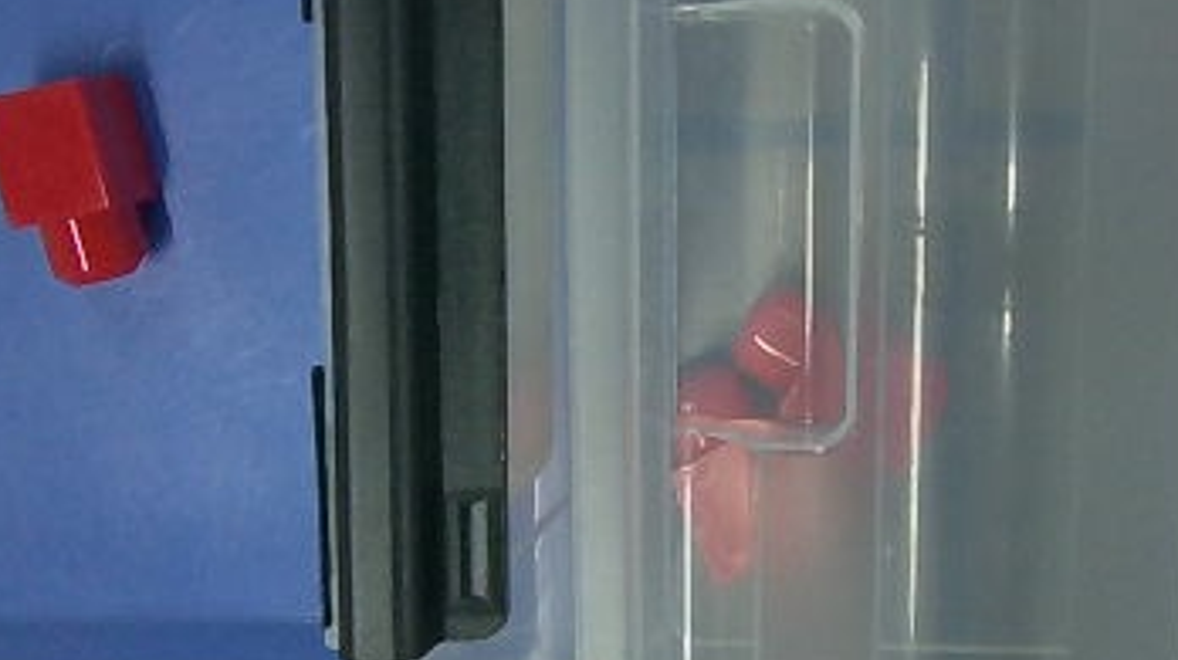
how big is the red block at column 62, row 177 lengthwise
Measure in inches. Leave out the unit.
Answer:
2.3
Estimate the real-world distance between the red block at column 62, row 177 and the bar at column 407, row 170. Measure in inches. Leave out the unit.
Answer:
7.6
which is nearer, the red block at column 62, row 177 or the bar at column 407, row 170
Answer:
bar
